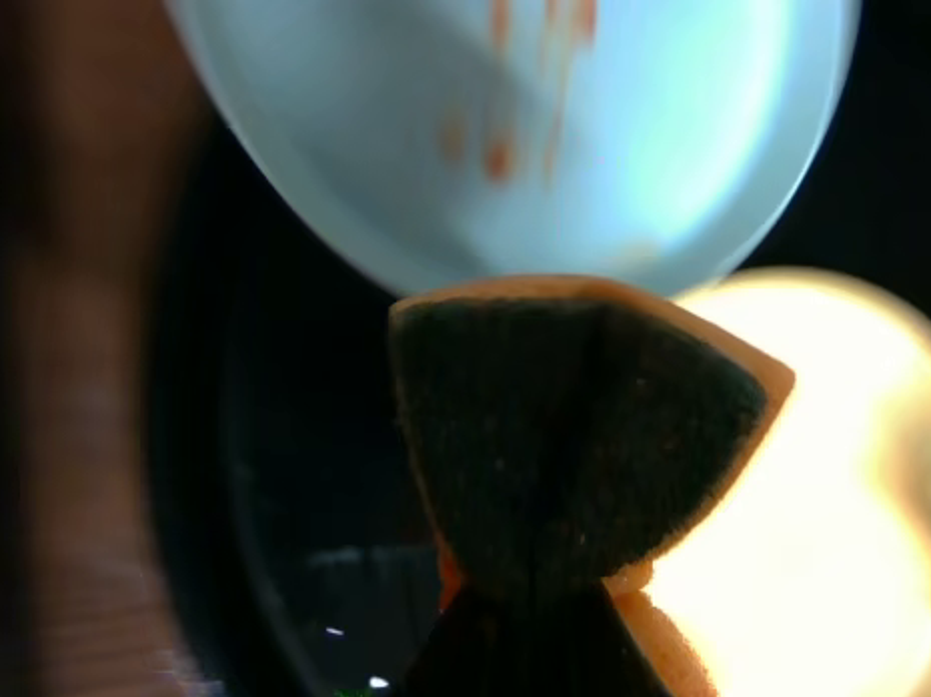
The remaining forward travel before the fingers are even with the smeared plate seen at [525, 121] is 12.2 cm.
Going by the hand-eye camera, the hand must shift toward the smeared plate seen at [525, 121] up.
